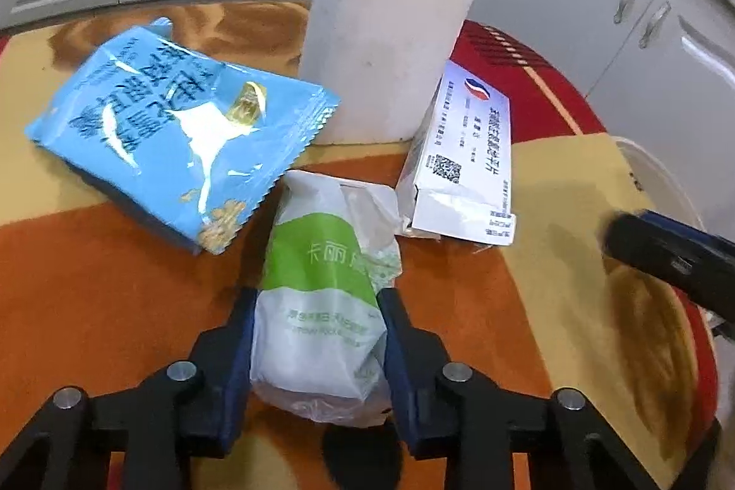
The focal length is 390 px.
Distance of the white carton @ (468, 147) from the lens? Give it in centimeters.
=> ~16.5 cm.
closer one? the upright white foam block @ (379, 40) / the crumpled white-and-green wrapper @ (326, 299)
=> The crumpled white-and-green wrapper.
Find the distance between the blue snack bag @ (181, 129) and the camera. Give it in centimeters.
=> ~12.7 cm.
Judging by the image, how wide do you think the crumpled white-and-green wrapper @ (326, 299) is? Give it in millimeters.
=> ~33 mm.
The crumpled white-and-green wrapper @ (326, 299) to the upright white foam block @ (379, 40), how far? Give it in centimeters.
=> ~9.3 cm.
